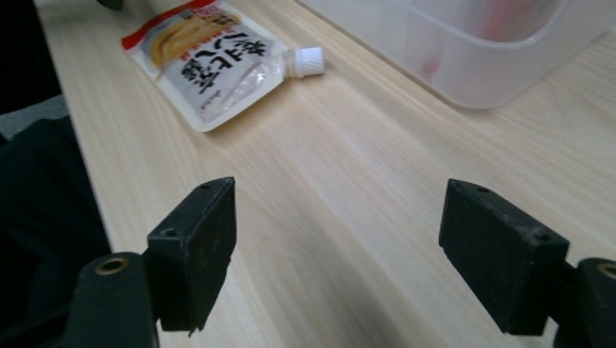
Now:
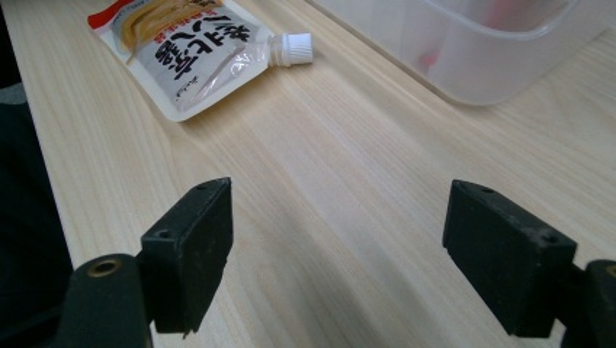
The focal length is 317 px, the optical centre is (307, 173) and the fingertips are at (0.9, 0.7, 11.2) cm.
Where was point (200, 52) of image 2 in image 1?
[221, 68]
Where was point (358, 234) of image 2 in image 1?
[367, 228]
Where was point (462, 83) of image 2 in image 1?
[462, 88]
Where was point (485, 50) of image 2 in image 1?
[480, 58]
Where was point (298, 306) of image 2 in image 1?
[314, 293]
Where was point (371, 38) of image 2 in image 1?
[377, 49]
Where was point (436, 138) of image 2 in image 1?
[439, 140]
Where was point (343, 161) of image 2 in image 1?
[353, 163]
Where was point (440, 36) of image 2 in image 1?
[440, 47]
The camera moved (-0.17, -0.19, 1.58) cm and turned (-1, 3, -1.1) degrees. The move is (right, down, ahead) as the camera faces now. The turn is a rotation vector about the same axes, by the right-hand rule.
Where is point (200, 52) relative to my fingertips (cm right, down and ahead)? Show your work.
In image 1: (221, 68)
Lens distortion: small
Without the rotation = (221, 68) rotated by (1, -3, 1.1) degrees = (204, 58)
Disparity in y = 58 - 52 = 6 px, too small to triangulate
Depth ~ 18.9 cm
Right of the camera = (x - centre x) * depth / focal length = (200 - 307) * 18.9 / 317 = -6.4 cm
Down from the camera = (y - centre y) * depth / focal length = (52 - 173) * 18.9 / 317 = -7.2 cm
From the fingertips = (right, down, depth) - fingertips = (-6.4, -7.2, 18.9) - (0.9, 0.7, 11.2) = (-7.3, -7.9, 7.7) cm
Between the fingers? no
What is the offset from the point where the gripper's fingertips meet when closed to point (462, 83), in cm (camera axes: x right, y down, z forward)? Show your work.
In image 1: (462, 88)
Lens distortion: small
Without the rotation = (462, 88) rotated by (1, -3, 1.1) degrees = (444, 87)
Disparity in x = 444 - 462 = -18 px
Pixels from centre = 444 - 307 = 137 px
Depth = (focal length * move right - pixels from centre * move ahead) / disparity = (317 * (-0.17) - 137 * 1.58) / (-18) = (-53.89 - 216.46) / (-18) = -270.35 / (-18) = 15.0 cm
Right of the camera = (x - centre x) * depth / focal length = (462 - 307) * 15.0 / 317 = 7.3 cm
Down from the camera = (y - centre y) * depth / focal length = (83 - 173) * 15.0 / 317 = -4.3 cm
From the fingertips = (right, down, depth) - fingertips = (7.3, -4.3, 15.0) - (0.9, 0.7, 11.2) = (6.4, -5.0, 3.8) cm
Between the fingers? no
